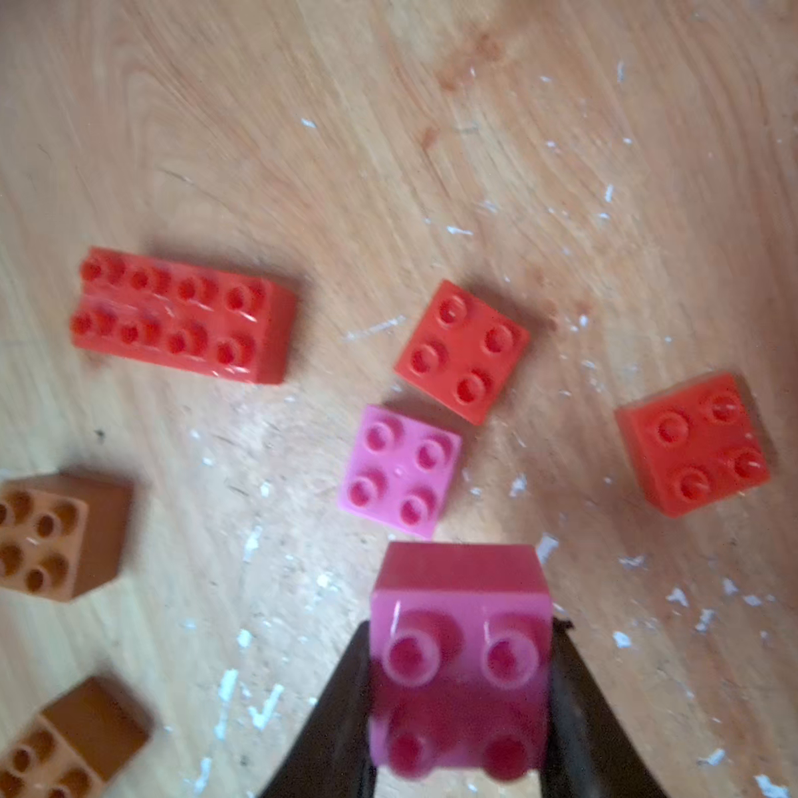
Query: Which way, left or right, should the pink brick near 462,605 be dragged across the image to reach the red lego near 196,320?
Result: left
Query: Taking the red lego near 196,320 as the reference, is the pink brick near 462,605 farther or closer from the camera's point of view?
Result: closer
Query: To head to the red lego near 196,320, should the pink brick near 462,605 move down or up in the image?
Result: up
